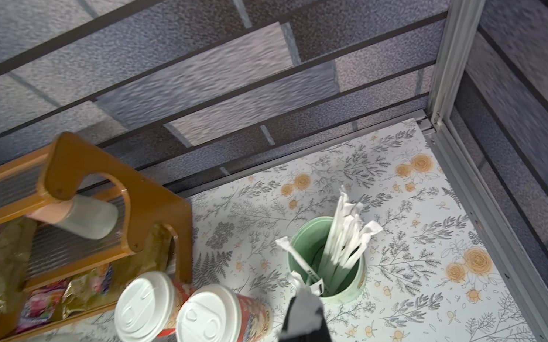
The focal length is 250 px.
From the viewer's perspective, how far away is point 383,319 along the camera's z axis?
1.338 feet

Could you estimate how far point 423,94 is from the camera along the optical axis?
548 mm

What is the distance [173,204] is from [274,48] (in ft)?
1.276

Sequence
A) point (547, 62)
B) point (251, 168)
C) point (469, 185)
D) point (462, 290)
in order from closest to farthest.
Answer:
point (547, 62) < point (462, 290) < point (469, 185) < point (251, 168)

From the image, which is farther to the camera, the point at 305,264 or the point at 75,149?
the point at 75,149

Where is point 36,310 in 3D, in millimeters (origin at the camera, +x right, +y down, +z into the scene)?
(-545, 302, 643)

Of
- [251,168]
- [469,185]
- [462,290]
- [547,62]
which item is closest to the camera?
[547,62]

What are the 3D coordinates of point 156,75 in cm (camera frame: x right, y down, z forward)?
(-19.7, -15.2, 44.4)

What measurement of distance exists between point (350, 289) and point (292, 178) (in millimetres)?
283

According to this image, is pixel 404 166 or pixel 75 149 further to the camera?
pixel 404 166

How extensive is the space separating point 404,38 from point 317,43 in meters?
0.163

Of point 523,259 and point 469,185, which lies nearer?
point 523,259

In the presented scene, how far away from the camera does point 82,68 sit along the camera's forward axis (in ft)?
1.380

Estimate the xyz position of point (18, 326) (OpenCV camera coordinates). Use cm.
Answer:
(-59.3, 34.0, 65.5)

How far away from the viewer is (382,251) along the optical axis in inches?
17.85

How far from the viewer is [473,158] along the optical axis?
0.491 metres

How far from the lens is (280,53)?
1.433ft

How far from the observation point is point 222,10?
0.375 meters

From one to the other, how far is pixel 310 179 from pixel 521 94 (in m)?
0.390

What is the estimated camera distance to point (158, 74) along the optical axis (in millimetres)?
443

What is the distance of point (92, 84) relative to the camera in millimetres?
444

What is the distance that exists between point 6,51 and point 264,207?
0.466m

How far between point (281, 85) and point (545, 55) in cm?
38.4
